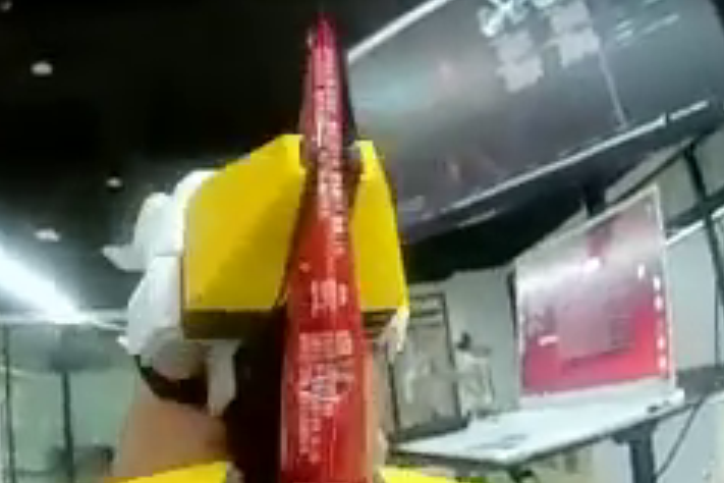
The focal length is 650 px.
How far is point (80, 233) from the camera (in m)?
5.210
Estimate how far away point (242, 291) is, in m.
0.136
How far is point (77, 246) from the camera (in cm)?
530.8
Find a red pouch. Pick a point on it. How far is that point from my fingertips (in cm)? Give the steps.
Where the fingertips would meet: at (360, 432), depth ~ 12.8 cm
Red pouch: at (322, 386), depth ~ 10.6 cm
Forward = object depth - fingertip depth = 10.6 - 12.8 = -2.2 cm
Right of the fingertips ~ -0.9 cm
Down from the fingertips ~ -1.8 cm
Straight-line distance = sqrt(forward**2 + right**2 + down**2) = sqrt((-2.2)**2 + (-0.9)**2 + (-1.8)**2) = 3.0 cm
